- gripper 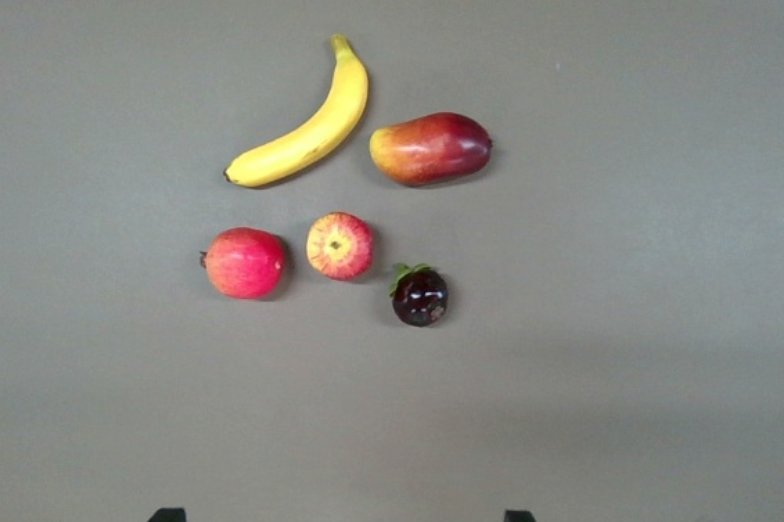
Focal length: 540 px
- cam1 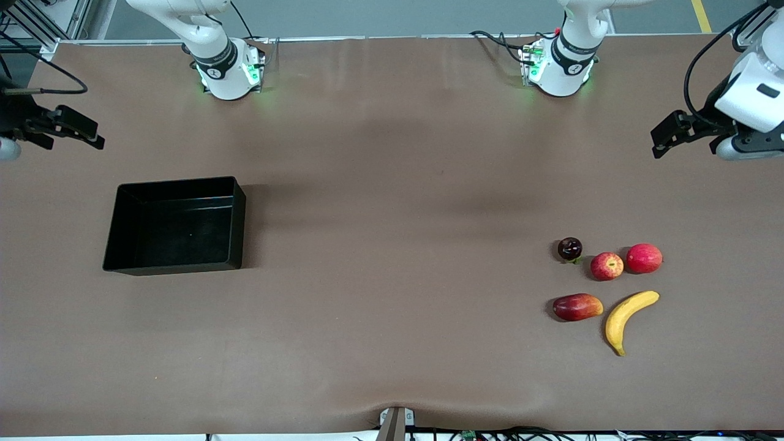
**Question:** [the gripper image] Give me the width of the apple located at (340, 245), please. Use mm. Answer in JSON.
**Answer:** {"value_mm": 66}

